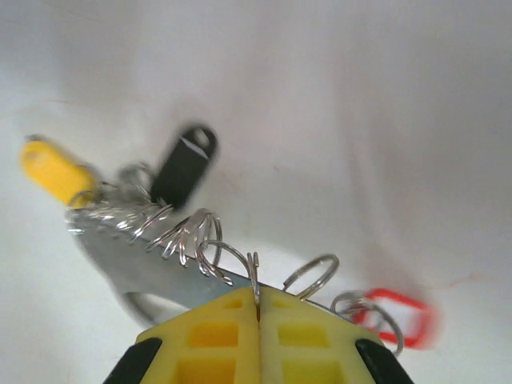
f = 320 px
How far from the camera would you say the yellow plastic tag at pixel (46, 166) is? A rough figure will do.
17 cm
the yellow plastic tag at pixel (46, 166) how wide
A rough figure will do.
2 cm
